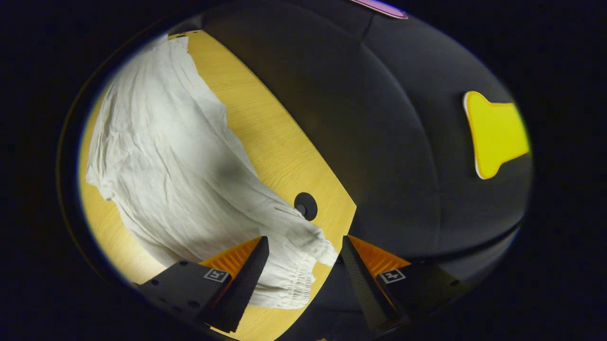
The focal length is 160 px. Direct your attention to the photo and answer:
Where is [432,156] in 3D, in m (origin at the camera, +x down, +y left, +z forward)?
(-0.035, -0.216, 0.187)

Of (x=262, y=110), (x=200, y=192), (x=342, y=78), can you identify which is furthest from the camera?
(x=262, y=110)

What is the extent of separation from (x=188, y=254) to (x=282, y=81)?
14.61 inches

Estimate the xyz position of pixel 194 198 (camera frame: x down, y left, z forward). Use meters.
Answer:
(0.030, 0.120, 0.133)

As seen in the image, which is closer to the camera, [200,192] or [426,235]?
[200,192]

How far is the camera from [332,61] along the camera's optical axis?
180 millimetres

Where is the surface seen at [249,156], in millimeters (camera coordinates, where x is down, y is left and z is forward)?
(-32, 84, 220)

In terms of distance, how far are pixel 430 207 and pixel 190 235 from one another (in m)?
0.416

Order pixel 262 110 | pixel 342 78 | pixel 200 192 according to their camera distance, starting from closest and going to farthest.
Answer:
pixel 200 192 < pixel 342 78 < pixel 262 110

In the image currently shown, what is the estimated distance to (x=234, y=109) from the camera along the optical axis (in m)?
0.228

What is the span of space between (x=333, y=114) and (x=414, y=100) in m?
0.153

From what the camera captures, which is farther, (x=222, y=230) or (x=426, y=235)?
(x=426, y=235)

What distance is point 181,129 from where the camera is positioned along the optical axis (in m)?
0.143

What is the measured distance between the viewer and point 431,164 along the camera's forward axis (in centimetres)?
19.7

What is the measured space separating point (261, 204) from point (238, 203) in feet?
0.101

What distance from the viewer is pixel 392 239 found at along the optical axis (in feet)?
1.147

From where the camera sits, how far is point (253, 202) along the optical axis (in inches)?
7.33

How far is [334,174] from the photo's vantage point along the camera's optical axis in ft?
1.240

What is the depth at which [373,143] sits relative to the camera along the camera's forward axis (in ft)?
0.834

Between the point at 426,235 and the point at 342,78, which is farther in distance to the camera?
the point at 426,235

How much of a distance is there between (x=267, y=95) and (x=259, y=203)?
0.904 feet

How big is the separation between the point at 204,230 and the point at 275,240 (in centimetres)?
9.4

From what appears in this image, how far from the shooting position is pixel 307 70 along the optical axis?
218 millimetres
